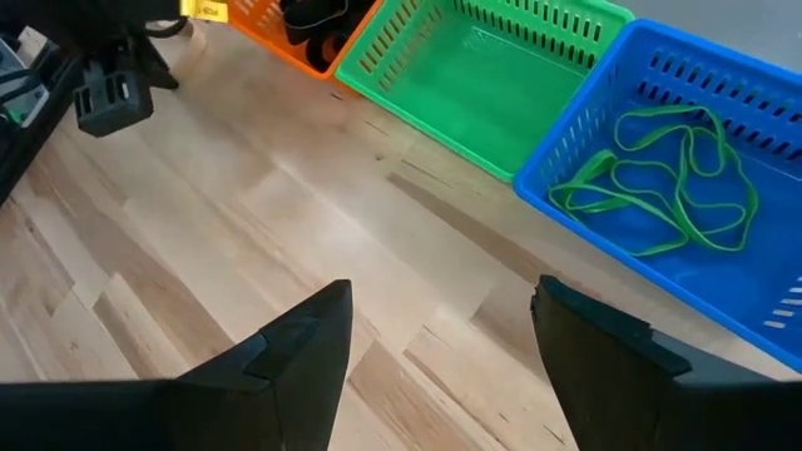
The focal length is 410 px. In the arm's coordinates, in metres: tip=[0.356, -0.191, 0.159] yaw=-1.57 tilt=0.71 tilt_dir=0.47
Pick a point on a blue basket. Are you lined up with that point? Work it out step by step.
Blue basket: pixel (661, 68)
Going straight down, the gripper lands at: (519, 319)
Error right in the image ≈ 0.089 m
Error up in the image ≈ 0.133 m
Image right, in the arm's axes = (cos(yaw), sin(yaw)) = (cos(-1.57), sin(-1.57)) = (0.001, -1.000)
Image up, in the arm's axes = (-sin(yaw), cos(yaw)) = (1.000, 0.001)
Move = error right * image right + error up * image up = 0.089 * (0.001, -1.000) + 0.133 * (1.000, 0.001) = (0.133, -0.089) m
Target = tip + move = (0.356, -0.191) + (0.133, -0.089) = (0.489, -0.280) m
Distance to move = sqrt(0.133^2 + (-0.089)^2) = 0.160 m
Lined up (within 0.02 m)? 0.160 >= 0.02, so no
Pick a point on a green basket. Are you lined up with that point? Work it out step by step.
Green basket: pixel (474, 67)
Going straight down, the gripper lands at: (519, 319)
Error right in the image ≈ -0.020 m
Error up in the image ≈ 0.182 m
Image right, in the arm's axes = (cos(yaw), sin(yaw)) = (cos(-1.57), sin(-1.57)) = (0.001, -1.000)
Image up, in the arm's axes = (-sin(yaw), cos(yaw)) = (1.000, 0.001)
Move = error right * image right + error up * image up = -0.020 * (0.001, -1.000) + 0.182 * (1.000, 0.001) = (0.182, 0.020) m
Target = tip + move = (0.356, -0.191) + (0.182, 0.020) = (0.538, -0.171) m
Distance to move = sqrt(0.182^2 + 0.020^2) = 0.183 m
Lined up (within 0.02 m)? 0.183 >= 0.02, so no
